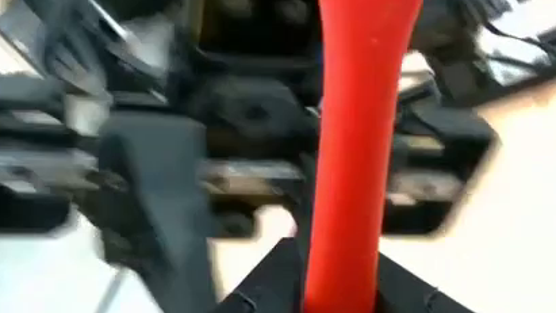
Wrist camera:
> Which is closest to the camera between point 275,68 and point 391,214?
Point 275,68 is nearer the lens.
> Looking at this photo, is point 437,174 farther from the camera than point 287,240?
Yes
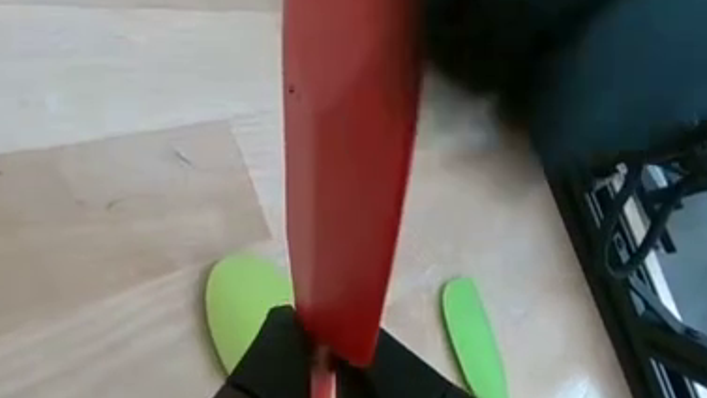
> Which is closest to the camera between point 368,254 and point 126,372?
Point 368,254 is nearer the lens.
> Looking at this photo, is point 439,218 farther from the camera than point 218,96?
Yes
